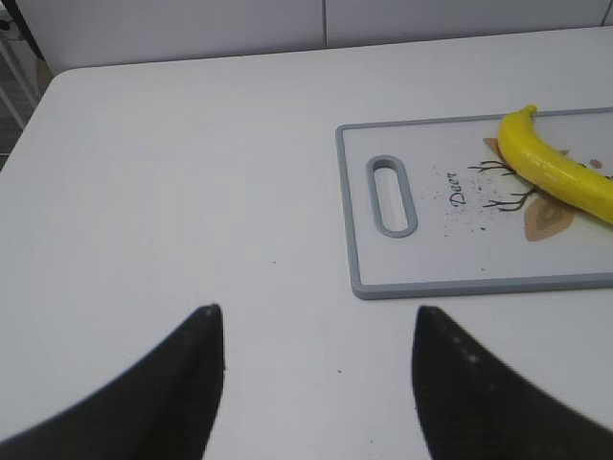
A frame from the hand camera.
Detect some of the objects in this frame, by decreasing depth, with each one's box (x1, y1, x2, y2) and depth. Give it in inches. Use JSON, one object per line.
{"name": "yellow banana", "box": [498, 105, 613, 224], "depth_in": 17.7}
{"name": "white cutting board", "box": [337, 108, 613, 299], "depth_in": 17.0}

